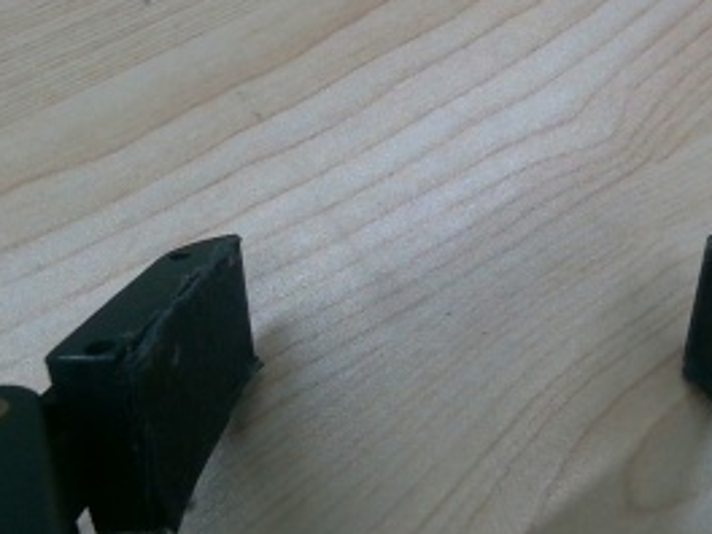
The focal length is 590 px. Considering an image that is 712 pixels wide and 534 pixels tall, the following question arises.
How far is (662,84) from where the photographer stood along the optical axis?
124 mm

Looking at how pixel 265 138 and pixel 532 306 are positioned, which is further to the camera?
pixel 265 138

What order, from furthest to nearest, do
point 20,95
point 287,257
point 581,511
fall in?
point 20,95
point 287,257
point 581,511

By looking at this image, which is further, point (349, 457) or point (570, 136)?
point (570, 136)

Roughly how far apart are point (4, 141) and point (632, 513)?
0.15m

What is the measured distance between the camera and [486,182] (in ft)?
0.40

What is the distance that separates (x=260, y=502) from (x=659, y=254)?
0.09m

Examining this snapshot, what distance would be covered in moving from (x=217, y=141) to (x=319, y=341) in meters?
0.05

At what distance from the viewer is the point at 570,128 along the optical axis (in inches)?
4.91

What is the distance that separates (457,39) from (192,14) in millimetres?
64

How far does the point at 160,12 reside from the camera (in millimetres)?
149

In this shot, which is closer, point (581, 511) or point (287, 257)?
point (581, 511)

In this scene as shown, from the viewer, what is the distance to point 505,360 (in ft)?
0.35

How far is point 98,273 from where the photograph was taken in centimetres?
12.2

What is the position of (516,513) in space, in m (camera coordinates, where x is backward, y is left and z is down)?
(-0.098, -0.028, 0.043)

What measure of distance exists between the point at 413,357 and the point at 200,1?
0.10 metres

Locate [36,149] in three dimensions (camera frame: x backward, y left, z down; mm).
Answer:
(-135, 68, -25)

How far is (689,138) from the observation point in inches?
4.66

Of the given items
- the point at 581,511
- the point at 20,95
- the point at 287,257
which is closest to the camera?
the point at 581,511

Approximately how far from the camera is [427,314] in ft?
0.37

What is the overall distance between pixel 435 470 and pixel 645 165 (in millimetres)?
76

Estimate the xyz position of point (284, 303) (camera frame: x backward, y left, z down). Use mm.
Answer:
(-116, 13, 7)

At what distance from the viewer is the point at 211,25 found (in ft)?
0.47
